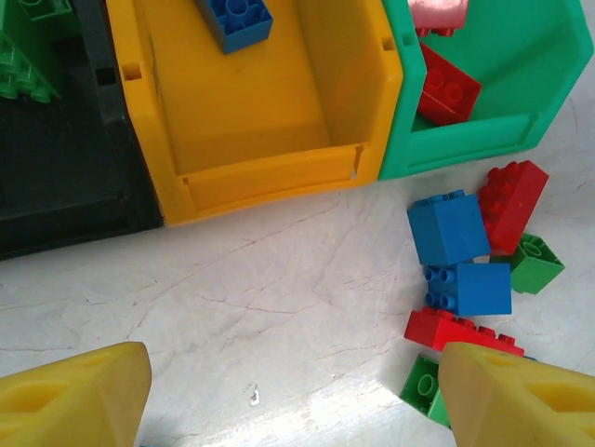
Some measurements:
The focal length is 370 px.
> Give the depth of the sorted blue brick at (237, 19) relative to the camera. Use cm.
21.1 centimeters
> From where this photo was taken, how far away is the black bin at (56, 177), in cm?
20.2 centimeters
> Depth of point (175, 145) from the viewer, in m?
0.215 meters
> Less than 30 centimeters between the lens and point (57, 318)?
yes
